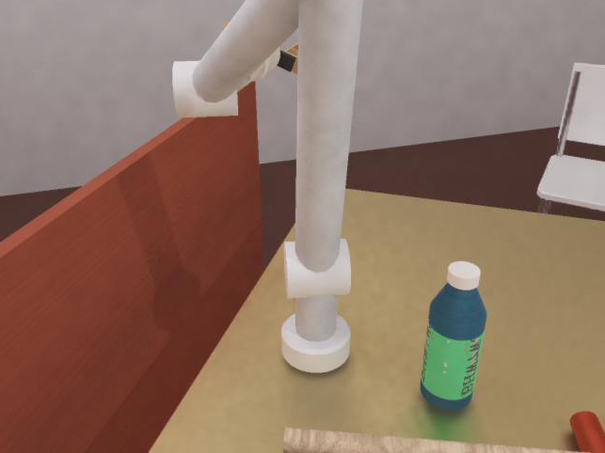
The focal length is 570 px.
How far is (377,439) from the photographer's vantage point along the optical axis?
0.547m

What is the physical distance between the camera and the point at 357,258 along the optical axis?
0.862 m

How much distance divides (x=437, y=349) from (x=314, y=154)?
243 mm

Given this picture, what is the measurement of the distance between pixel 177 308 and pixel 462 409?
0.444m

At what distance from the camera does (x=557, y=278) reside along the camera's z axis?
81.6 cm

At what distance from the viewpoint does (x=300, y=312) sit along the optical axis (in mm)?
640

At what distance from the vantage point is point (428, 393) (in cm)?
61.5

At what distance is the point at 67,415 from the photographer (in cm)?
63.8

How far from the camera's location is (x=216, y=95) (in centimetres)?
59.3

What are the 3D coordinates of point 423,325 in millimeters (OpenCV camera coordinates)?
(154, 126, 729)

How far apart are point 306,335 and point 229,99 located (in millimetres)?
278

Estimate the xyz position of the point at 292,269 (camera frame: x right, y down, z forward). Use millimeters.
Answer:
(-11, 45, 597)

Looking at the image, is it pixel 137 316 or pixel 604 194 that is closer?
pixel 137 316

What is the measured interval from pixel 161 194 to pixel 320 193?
1.061ft

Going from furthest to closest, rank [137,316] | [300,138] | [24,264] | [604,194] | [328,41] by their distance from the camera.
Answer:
[604,194] > [137,316] > [24,264] > [300,138] > [328,41]

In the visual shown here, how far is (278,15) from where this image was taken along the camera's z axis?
438 mm
